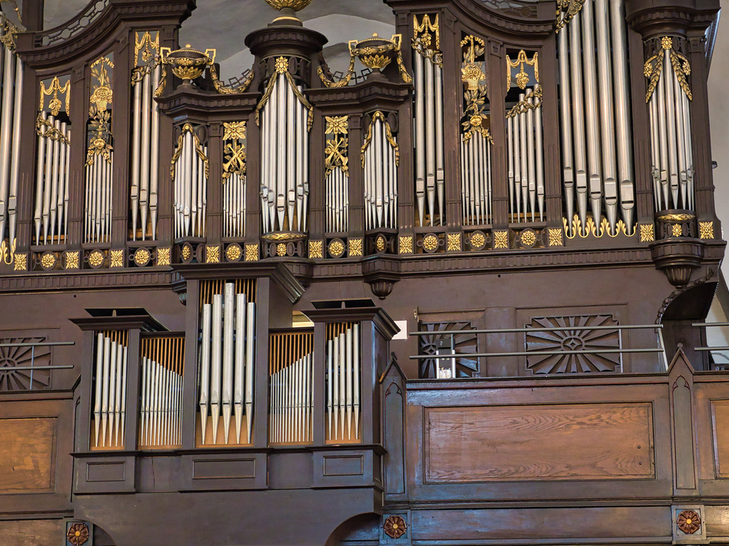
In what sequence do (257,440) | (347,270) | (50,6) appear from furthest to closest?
1. (50,6)
2. (347,270)
3. (257,440)

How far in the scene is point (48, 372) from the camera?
37.4 ft

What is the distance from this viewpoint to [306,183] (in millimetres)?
11315

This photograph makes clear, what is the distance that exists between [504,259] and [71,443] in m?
3.80

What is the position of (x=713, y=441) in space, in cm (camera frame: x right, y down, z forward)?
(253, 122, 925)

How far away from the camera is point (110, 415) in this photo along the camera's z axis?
9.69 meters

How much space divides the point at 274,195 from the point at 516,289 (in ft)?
7.49

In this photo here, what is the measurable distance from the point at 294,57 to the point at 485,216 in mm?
2338

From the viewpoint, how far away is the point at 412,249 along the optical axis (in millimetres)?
10999

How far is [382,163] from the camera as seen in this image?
36.8ft

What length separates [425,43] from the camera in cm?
1165

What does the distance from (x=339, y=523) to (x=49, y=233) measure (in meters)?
4.24

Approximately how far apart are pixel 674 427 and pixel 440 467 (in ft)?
5.74

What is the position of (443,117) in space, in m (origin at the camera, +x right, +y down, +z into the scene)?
(0.70, -1.39, 11.38)

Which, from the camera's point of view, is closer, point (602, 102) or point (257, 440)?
point (257, 440)

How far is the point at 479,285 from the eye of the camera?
10.9 meters

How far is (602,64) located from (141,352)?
4758mm

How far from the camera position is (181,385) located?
31.6 feet

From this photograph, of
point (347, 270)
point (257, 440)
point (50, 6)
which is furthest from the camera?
point (50, 6)

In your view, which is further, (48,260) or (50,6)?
(50,6)

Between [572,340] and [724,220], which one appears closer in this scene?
[572,340]

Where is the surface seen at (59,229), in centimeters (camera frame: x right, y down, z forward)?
(-275, -40, 1177)

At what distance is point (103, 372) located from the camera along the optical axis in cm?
976
